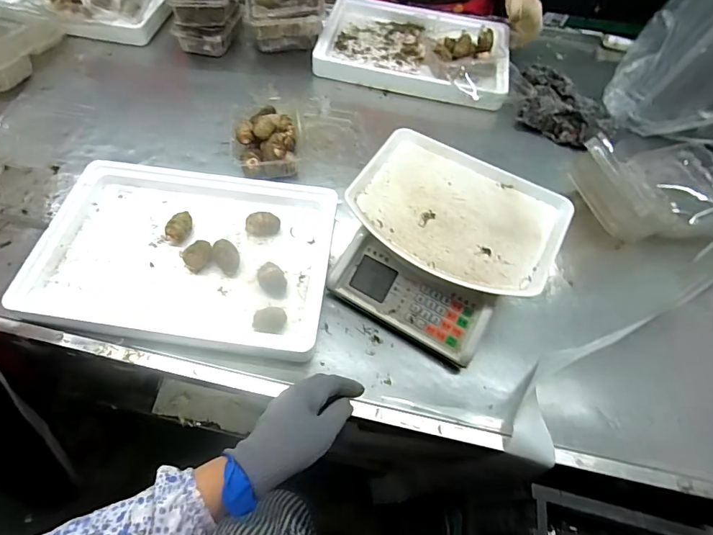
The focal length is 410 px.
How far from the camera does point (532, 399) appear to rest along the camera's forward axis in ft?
2.006

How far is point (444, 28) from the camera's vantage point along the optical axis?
3.571 ft

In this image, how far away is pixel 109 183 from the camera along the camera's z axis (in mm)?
721

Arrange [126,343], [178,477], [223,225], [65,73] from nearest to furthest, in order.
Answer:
[178,477]
[126,343]
[223,225]
[65,73]

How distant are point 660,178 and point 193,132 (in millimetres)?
956

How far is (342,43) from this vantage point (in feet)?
3.495

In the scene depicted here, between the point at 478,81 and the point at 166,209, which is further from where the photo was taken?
the point at 478,81

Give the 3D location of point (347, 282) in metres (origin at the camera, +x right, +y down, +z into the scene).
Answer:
(-0.017, 0.023, 0.645)

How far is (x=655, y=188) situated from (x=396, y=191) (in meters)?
0.538

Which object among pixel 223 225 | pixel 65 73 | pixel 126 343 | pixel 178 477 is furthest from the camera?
pixel 65 73

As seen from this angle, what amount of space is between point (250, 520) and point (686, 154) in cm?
104.5

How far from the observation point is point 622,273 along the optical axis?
2.522 ft

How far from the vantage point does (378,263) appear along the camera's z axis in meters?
0.639

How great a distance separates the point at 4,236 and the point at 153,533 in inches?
25.74

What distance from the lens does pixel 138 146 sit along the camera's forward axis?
827 millimetres

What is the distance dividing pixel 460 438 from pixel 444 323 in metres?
0.153

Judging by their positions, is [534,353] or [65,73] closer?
[534,353]

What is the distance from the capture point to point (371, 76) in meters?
1.002

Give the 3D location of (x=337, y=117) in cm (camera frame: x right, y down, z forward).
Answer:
(-4.5, -32.7, 89.5)

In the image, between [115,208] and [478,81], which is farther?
[478,81]

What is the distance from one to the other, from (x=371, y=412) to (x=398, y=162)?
1.258 ft

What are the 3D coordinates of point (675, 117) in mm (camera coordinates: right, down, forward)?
(675, -322, 930)

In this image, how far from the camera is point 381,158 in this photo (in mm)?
676
